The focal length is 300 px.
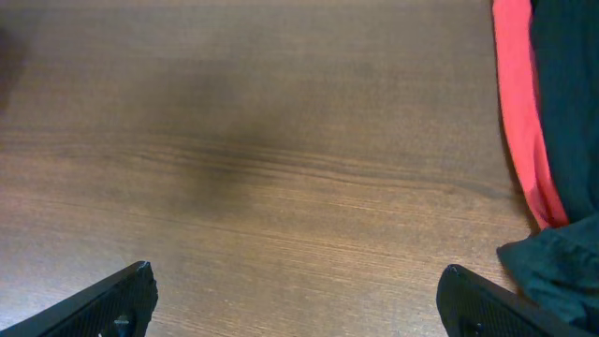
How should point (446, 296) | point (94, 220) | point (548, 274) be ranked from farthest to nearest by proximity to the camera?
point (94, 220)
point (548, 274)
point (446, 296)

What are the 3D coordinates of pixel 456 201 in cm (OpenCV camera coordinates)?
(16.7, 3.6, 31.7)

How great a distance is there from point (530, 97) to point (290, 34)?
31.1 centimetres

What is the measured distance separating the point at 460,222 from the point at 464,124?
0.117 meters

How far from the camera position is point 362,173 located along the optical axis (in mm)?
342

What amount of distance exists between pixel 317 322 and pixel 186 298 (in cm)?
13.9

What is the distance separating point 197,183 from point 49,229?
0.637 ft

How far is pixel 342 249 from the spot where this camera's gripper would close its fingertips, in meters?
0.230

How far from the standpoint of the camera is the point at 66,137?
421mm

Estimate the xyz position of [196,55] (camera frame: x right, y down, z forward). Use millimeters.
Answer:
(-148, -165, 445)

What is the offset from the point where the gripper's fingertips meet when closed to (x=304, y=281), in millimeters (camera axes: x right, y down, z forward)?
(8, 81, 213)

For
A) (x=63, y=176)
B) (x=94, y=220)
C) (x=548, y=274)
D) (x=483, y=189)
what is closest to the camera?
(x=548, y=274)

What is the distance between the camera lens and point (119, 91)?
43.9 cm

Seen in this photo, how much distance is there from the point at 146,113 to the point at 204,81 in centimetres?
9.1

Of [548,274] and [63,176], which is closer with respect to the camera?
[548,274]

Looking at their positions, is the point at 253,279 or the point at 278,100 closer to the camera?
the point at 253,279

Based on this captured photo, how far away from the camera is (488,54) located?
37.9 centimetres

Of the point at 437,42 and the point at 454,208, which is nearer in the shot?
the point at 454,208

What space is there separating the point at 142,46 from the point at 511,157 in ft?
1.718

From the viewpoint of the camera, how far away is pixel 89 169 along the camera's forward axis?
394 millimetres

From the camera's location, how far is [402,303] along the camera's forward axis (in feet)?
0.944

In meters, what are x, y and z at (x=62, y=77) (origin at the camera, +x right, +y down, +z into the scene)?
(-0.364, -0.140, 0.467)

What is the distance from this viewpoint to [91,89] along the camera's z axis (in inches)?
17.66

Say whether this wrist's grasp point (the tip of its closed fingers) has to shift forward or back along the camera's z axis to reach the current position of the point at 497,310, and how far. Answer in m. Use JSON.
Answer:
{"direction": "back", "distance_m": 0.026}

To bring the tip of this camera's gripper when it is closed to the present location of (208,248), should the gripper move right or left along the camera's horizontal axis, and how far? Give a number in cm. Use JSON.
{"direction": "left", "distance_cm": 9.7}

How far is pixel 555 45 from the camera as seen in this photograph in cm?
35.6

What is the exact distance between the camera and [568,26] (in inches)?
14.17
